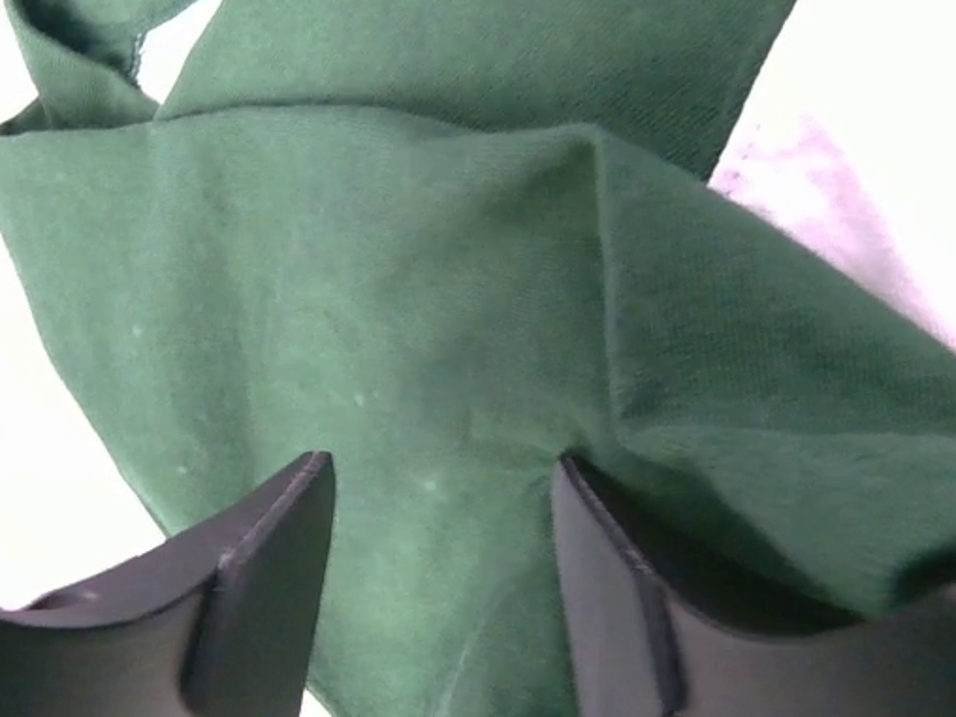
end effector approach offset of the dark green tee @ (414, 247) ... 1.2 inches
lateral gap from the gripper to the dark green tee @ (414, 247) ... left: 0.2 inches
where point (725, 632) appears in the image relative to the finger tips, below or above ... below
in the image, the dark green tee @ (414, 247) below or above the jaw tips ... above
